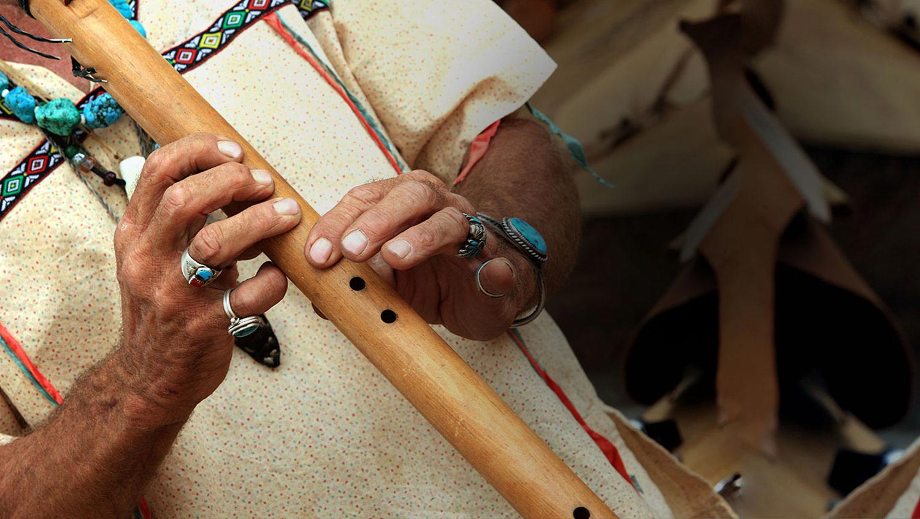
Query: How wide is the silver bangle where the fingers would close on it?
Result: Probably around 2 inches.
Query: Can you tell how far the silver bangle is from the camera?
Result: Maybe 30 inches.
